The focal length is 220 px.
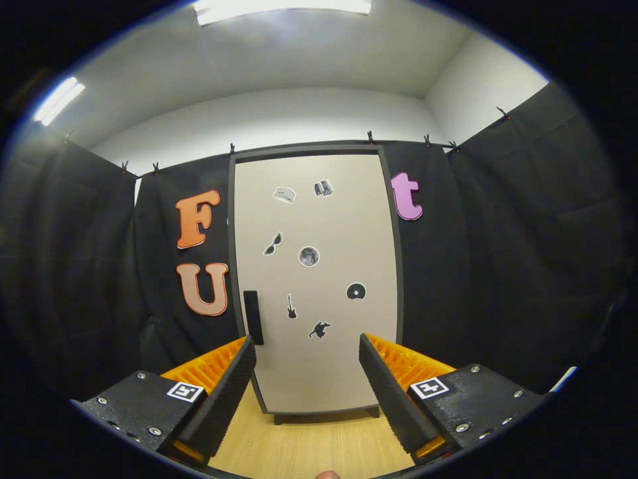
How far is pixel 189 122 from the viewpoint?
1366 mm

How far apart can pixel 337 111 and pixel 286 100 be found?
1.468 feet

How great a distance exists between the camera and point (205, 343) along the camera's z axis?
3.154 feet

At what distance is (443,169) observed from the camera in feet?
3.528

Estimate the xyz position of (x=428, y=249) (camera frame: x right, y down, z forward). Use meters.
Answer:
(0.617, 0.056, 1.112)

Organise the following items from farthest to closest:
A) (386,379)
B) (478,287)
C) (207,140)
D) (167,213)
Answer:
(207,140), (167,213), (478,287), (386,379)

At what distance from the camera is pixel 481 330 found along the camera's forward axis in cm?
75.0

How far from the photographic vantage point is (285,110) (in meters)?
1.432

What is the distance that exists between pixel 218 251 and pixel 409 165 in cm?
121.3

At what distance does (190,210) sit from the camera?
1036mm

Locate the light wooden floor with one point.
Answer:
[310,446]

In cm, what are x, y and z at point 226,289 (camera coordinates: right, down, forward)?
(-46.0, 28.0, 98.9)

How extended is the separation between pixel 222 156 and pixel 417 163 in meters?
1.160

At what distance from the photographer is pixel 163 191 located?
1053mm

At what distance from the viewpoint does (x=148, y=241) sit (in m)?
0.985

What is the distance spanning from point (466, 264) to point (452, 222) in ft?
0.893

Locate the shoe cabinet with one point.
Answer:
[316, 279]

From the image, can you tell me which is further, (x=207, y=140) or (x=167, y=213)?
(x=207, y=140)

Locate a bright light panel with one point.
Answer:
[282,2]

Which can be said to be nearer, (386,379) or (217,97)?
(386,379)
